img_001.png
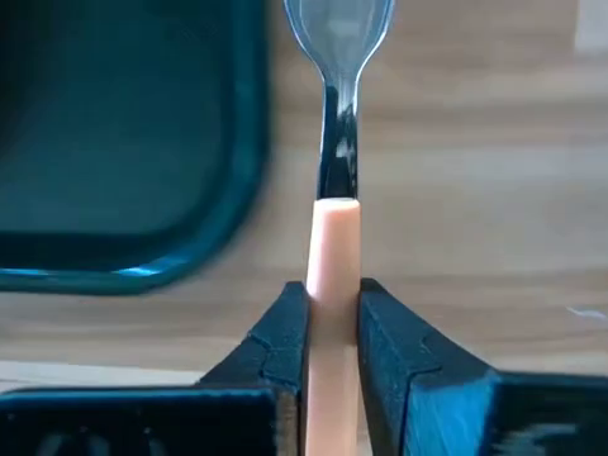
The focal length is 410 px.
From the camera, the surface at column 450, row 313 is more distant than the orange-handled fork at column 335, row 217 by 8.2 centimetres.
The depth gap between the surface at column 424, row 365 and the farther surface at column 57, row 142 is 11.2 centimetres.
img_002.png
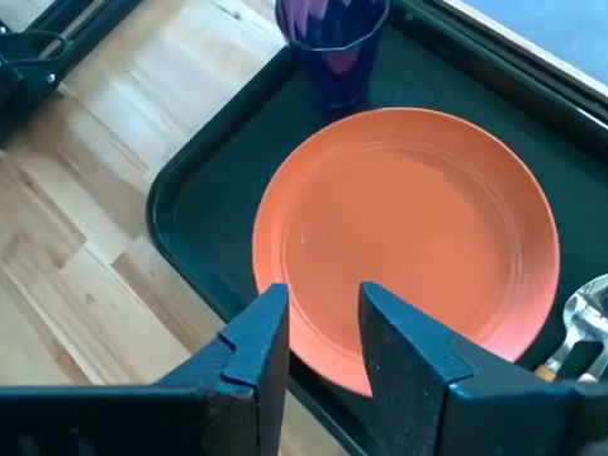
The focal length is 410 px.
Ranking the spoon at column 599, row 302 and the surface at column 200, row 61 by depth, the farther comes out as the surface at column 200, row 61.
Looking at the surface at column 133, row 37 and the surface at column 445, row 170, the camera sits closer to the surface at column 445, row 170.
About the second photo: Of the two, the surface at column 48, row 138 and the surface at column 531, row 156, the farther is the surface at column 48, row 138.
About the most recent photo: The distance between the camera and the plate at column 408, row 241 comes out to 37.8 centimetres.
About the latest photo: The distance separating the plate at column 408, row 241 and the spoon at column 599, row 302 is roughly 16.0 centimetres.
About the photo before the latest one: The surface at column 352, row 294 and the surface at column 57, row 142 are 15.4 centimetres apart.
